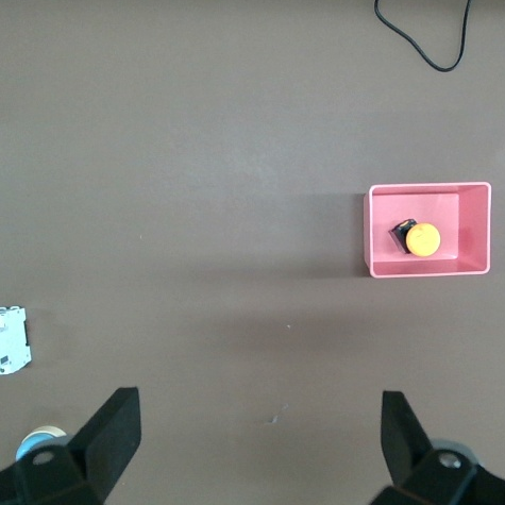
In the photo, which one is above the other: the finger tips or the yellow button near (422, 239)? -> the yellow button near (422, 239)
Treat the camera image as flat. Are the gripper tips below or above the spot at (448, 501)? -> above
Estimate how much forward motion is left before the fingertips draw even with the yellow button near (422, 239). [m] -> around 0.313 m
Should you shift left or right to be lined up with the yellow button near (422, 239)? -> right
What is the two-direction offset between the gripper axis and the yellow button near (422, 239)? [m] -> 0.164 m right; 0.037 m up
